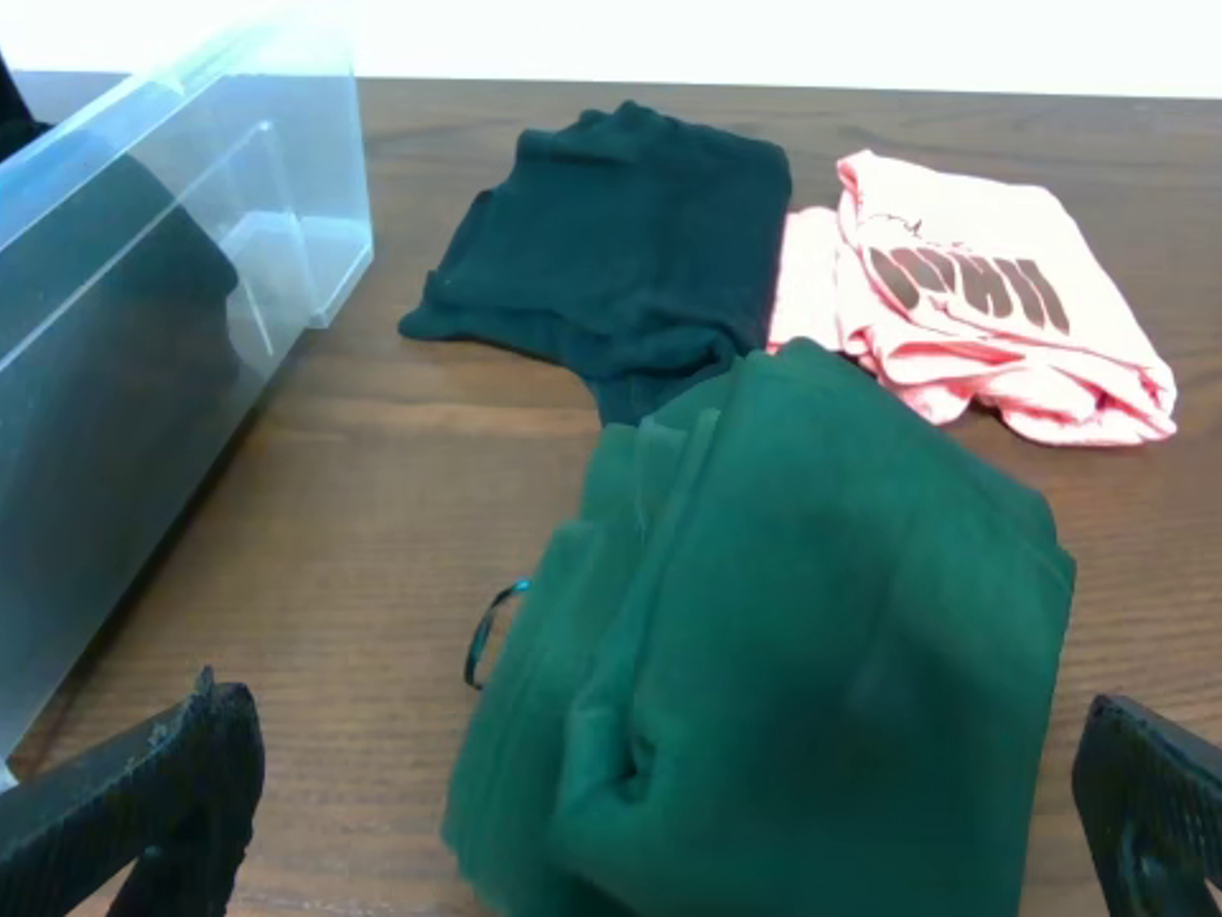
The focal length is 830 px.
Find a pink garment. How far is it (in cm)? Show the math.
Pixel: (943, 281)
Endpoints: (783, 262), (1145, 337)
Size in pixels = √((1145 - 783)² + (337 - 262)²) = 370 px
Actual size ≈ 15.5 cm
Distance = focal length · actual size / size in pixels = 830 · 15.5 / 370 = 34.8 cm
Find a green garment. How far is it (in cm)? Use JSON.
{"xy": [752, 750], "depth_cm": 17.0}
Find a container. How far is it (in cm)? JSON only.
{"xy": [95, 301], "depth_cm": 20.6}
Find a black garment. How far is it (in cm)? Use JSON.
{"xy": [604, 276], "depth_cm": 36.3}
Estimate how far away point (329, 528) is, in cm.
28.4
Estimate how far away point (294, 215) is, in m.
0.30
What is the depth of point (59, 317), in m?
0.19
